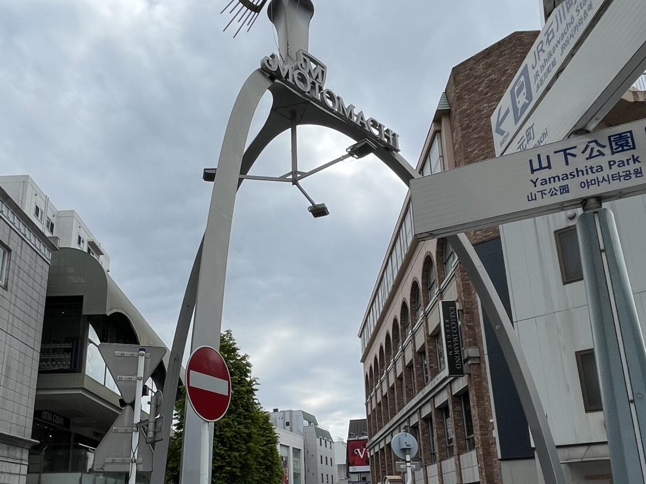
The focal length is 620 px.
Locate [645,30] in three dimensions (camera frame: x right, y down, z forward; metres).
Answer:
(1.08, -0.70, 2.29)

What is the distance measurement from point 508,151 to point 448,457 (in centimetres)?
2414

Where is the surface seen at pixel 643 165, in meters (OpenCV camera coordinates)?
(1.19, -0.27, 2.47)

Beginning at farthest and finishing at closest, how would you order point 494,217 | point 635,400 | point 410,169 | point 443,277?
point 443,277
point 410,169
point 494,217
point 635,400

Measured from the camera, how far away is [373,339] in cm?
4755

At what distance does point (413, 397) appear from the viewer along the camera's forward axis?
1245 inches

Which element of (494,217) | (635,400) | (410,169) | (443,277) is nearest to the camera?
(635,400)

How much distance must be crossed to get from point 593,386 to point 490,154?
8.75 metres

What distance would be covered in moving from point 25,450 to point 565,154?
71.3ft

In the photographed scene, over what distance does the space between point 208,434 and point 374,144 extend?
4928 millimetres

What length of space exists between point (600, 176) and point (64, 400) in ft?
82.9

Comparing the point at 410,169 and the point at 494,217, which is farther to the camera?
the point at 410,169

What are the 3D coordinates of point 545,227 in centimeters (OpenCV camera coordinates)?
(638, -28, 1871)

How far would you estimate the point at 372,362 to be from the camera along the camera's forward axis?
160 feet

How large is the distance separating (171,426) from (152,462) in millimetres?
953

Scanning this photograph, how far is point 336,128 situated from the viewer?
8488 millimetres

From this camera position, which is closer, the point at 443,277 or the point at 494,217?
the point at 494,217

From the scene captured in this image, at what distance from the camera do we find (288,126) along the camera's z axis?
8055 mm

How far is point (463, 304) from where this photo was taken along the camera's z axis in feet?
76.2

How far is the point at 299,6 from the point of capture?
8153 mm

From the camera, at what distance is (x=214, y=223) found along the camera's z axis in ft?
20.6

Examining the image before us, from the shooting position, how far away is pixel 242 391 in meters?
30.7
